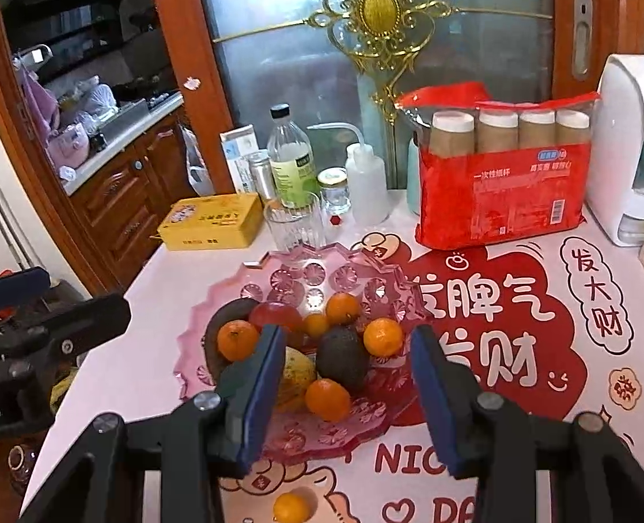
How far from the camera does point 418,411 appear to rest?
1.090ft

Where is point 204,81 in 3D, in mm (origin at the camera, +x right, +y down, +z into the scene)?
(-224, -329, 569)

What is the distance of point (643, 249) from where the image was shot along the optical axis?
0.373 meters

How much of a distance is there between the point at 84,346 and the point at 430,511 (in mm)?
307

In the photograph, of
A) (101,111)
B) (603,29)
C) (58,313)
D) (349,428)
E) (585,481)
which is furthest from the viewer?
(101,111)

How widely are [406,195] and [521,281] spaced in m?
0.251

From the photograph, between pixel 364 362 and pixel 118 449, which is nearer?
pixel 118 449

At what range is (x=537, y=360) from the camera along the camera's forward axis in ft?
1.107

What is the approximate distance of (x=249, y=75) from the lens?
574 millimetres

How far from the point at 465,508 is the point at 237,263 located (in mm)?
469

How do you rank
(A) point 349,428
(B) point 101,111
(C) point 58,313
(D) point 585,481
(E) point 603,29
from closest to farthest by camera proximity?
(D) point 585,481 < (C) point 58,313 < (A) point 349,428 < (E) point 603,29 < (B) point 101,111

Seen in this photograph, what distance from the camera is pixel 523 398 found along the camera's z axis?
12.21 inches

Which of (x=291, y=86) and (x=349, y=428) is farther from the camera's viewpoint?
(x=291, y=86)

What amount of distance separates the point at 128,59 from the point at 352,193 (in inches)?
82.72

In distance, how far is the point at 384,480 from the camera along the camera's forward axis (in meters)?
0.286

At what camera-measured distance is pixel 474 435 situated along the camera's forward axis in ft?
0.228

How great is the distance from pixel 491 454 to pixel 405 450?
0.942 ft

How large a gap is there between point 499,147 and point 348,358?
317mm

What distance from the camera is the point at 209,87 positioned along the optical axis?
574 millimetres

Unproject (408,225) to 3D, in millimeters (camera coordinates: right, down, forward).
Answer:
(140, -58, 554)

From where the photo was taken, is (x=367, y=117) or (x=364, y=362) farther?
(x=367, y=117)

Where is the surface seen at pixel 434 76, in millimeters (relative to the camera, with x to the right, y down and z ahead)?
(185, -309, 508)

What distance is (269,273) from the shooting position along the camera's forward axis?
1.486ft
